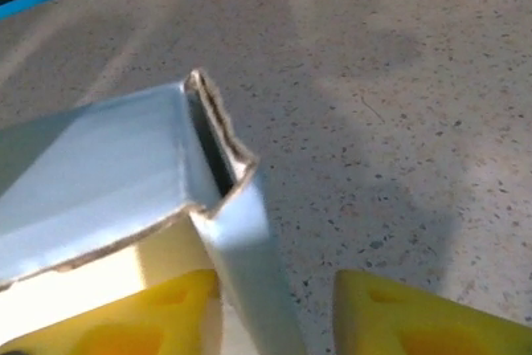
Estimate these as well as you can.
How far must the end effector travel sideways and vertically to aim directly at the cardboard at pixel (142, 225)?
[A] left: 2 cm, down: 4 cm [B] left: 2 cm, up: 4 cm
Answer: [B]
